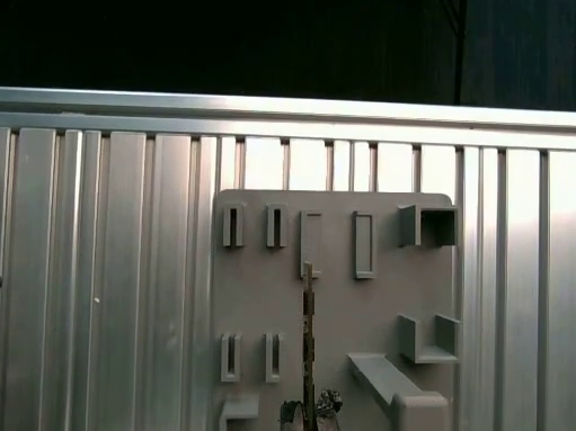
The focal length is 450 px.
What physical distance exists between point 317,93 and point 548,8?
0.720 meters

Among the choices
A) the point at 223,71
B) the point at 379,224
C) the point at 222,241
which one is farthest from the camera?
the point at 223,71

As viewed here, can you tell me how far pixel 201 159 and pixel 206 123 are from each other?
0.033 meters

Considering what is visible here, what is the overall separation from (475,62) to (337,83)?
0.393 meters

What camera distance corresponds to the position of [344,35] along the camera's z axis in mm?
1224

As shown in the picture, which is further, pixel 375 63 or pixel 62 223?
pixel 375 63

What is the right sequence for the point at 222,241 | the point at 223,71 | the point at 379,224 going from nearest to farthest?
the point at 222,241
the point at 379,224
the point at 223,71

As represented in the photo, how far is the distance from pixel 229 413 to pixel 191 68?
40.50 inches

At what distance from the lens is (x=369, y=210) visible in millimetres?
383

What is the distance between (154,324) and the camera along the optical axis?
0.380 meters

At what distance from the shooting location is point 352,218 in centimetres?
39.1

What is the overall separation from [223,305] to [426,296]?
6.94 inches

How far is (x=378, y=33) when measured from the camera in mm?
1232

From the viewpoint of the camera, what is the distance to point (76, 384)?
373 mm

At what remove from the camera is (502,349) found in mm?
395

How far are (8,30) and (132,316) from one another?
3.752ft

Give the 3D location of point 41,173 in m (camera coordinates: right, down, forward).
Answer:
(-0.215, -0.036, 0.385)

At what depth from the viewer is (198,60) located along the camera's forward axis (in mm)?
1189

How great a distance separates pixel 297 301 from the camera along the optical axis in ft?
1.257

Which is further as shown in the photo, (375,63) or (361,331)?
(375,63)

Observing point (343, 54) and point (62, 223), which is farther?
point (343, 54)

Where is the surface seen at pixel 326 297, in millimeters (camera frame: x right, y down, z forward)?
(33, 71, 385)

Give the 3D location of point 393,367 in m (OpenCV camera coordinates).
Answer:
(0.083, 0.119, 0.347)
